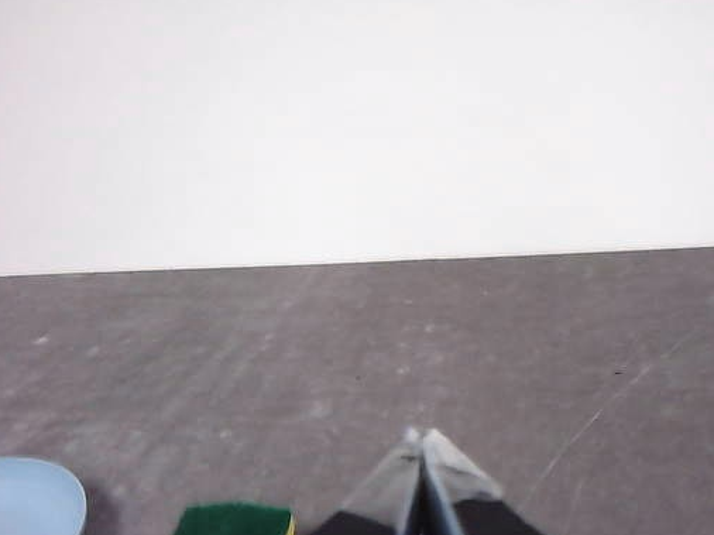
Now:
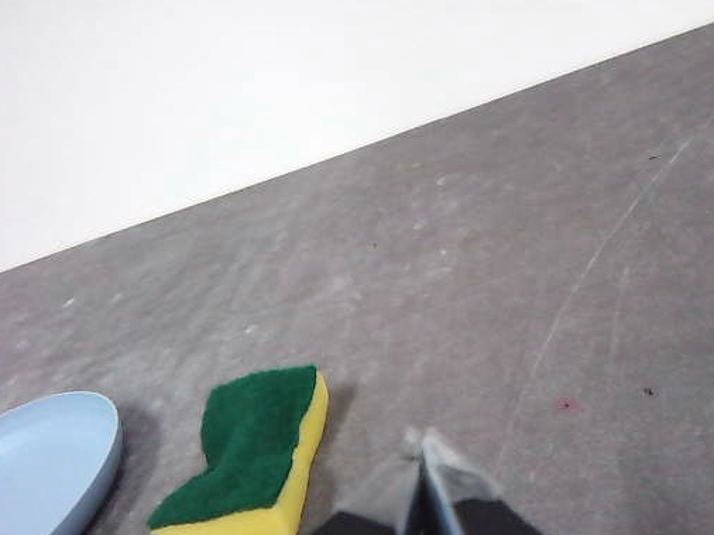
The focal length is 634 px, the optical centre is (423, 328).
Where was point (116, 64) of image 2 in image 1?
[155, 129]
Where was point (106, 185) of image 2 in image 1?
[107, 229]
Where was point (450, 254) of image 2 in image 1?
[427, 413]
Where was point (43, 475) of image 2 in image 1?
out of view
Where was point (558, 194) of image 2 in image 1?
[532, 381]
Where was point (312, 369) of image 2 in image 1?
[287, 513]
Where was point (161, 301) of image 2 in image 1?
[138, 371]
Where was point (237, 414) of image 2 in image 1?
out of view
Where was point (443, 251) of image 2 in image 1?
[421, 408]
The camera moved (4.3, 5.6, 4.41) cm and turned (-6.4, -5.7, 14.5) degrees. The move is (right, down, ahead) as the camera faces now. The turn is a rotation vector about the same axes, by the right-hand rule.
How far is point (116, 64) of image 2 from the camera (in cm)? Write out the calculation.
In image 1: (155, 129)
Lens distortion: small
With the camera's turn undone = (155, 129) rotated by (6.4, 5.7, -14.5) degrees = (169, 125)
Disparity in y = 125 − 64 = 61 px
Pixels from centre = 125 − 328 = -203 px
Depth = (focal length × move down − pixels from centre × move ahead) / disparity = (634 × 5.6 − (-203) × 4.41) / 61 = (3550.4 − (-895.23)) / 61 = 4445.63 / 61 = 72.9 cm
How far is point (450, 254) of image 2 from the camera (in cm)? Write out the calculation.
In image 1: (427, 413)
Lens distortion: small
With the camera's turn undone = (427, 413) rotated by (6.4, 5.7, -14.5) degrees = (502, 331)
Disparity in y = 331 − 254 = 77 px
Pixels from centre = 331 − 328 = 3 px
Depth = (focal length × move down − pixels from centre × move ahead) / disparity = (634 × 5.6 − 3 × 4.41) / 77 = (3550.4 − 13.23) / 77 = 3537.17 / 77 = 45.9 cm
